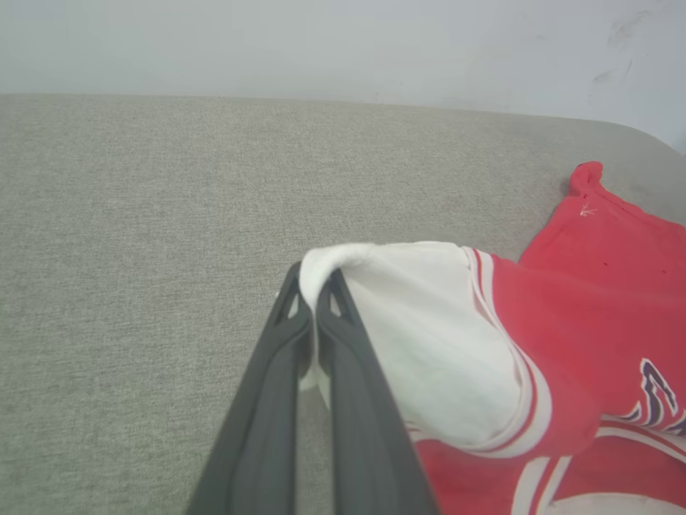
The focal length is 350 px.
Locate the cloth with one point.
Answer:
(314, 285)

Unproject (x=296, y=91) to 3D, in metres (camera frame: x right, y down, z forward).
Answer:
(-0.074, -0.271, 0.560)

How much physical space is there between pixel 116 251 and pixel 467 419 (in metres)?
0.211

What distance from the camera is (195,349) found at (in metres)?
0.183

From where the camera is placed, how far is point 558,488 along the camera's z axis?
0.178m

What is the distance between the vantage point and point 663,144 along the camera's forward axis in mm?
517

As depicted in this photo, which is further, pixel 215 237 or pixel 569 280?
pixel 569 280

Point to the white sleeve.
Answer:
[421, 322]

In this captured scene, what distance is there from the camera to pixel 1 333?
0.167m

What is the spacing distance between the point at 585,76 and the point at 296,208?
0.743 meters

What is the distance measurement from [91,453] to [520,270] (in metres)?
0.270

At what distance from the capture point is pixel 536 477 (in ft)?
0.586

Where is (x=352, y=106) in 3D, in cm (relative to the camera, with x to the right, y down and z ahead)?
(1.2, -17.6, 40.3)

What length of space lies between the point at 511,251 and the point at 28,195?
0.355 m

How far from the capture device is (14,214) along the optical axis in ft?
0.705

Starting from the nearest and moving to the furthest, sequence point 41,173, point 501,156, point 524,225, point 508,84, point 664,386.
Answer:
1. point 664,386
2. point 41,173
3. point 524,225
4. point 501,156
5. point 508,84

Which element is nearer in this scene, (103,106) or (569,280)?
(569,280)

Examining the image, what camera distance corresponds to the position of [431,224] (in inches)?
10.99

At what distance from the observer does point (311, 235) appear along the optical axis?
0.247 meters
